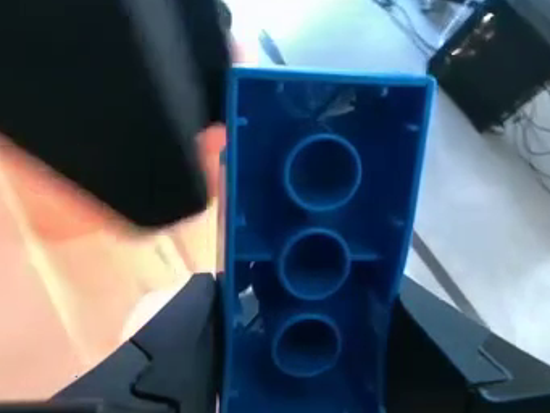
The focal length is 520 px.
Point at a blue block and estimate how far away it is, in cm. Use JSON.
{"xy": [326, 129], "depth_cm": 8.5}
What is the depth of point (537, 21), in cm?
245.1
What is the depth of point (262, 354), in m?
0.094
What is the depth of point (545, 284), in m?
2.108
